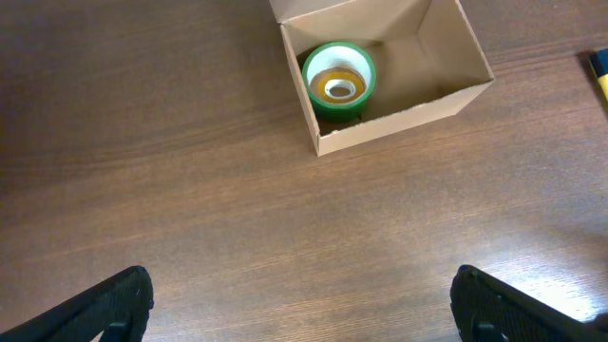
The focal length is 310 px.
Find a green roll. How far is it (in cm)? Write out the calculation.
Location: (338, 72)
Edge pixels: (329, 43), (353, 118)
Size in pixels = √((353 - 329)² + (118 - 43)²) = 79 px
True size ≈ 9.8 cm
Depth = focal length · true size / size in pixels = 310 · 9.8 / 79 = 38.5 cm
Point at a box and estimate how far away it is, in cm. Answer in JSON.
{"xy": [414, 34], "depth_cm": 43.7}
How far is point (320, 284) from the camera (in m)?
0.383
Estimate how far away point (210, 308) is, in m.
0.386
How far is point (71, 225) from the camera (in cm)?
41.6
